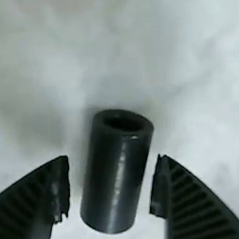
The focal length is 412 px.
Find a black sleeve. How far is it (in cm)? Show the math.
Location: (115, 171)
Endpoints: (102, 232), (125, 110)
Apparent size = √((125 − 102)² + (232 − 110)²) = 124 px
Real size ≈ 3.9 cm
Distance = focal length × real size ÷ apparent size = 412 × 3.9 ÷ 124 = 13.0 cm
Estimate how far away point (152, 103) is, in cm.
12.7
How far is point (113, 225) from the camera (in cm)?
12.9
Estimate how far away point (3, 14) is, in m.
0.115
